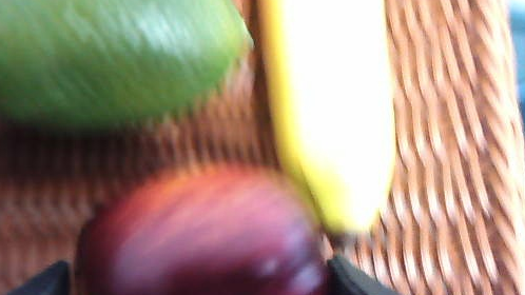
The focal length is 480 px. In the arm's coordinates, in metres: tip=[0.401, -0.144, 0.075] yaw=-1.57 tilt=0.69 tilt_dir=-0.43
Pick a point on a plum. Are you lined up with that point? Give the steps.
Plum: pixel (203, 294)
Where the gripper would land if it went straight down: (204, 272)
Error right in the picture ≈ -0.008 m
Error up in the picture ≈ -0.005 m
Picture right, in the arm's axes = (cos(yaw), sin(yaw)) = (cos(-1.57), sin(-1.57)) = (0.001, -1.000)
Picture up, in the arm's axes = (-sin(yaw), cos(yaw)) = (1.000, 0.001)
Move = error right × picture right + error up × picture up = -0.008 × (0.001, -1.000) + (-0.005) × (1.000, 0.001) = (-0.005, 0.008) m
New position = tip + move = (0.401, -0.144) + (-0.005, 0.008) = (0.396, -0.136) m
Distance to move = √((-0.005)² + 0.008²) = 0.009 m
Lined up (within 0.02 m)? 0.009 < 0.02, so yes
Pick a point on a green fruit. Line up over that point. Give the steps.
Green fruit: pixel (83, 31)
Where the gripper would land if it went straight down: (204, 272)
Error right in the picture ≈ -0.035 m
Error up in the picture ≈ 0.054 m
Picture right, in the arm's axes = (cos(yaw), sin(yaw)) = (cos(-1.57), sin(-1.57)) = (0.001, -1.000)
Picture up, in the arm's axes = (-sin(yaw), cos(yaw)) = (1.000, 0.001)
Move = error right × picture right + error up × picture up = -0.035 × (0.001, -1.000) + 0.054 × (1.000, 0.001) = (0.054, 0.035) m
New position = tip + move = (0.401, -0.144) + (0.054, 0.035) = (0.455, -0.109) m
Distance to move = √(0.054² + 0.035²) = 0.064 m
Lined up already (within 0.02 m)? 0.064 ≥ 0.02, so no
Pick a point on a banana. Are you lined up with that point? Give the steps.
Banana: pixel (324, 63)
Where the gripper would land if it went straight down: (204, 272)
Error right in the picture ≈ 0.038 m
Error up in the picture ≈ 0.063 m
Picture right, in the arm's axes = (cos(yaw), sin(yaw)) = (cos(-1.57), sin(-1.57)) = (0.001, -1.000)
Picture up, in the arm's axes = (-sin(yaw), cos(yaw)) = (1.000, 0.001)
Move = error right × picture right + error up × picture up = 0.038 × (0.001, -1.000) + 0.063 × (1.000, 0.001) = (0.063, -0.038) m
New position = tip + move = (0.401, -0.144) + (0.063, -0.038) = (0.464, -0.182) m
Distance to move = √(0.063² + (-0.038)²) = 0.074 m
Lined up (within 0.02 m)? 0.074 ≥ 0.02, so no
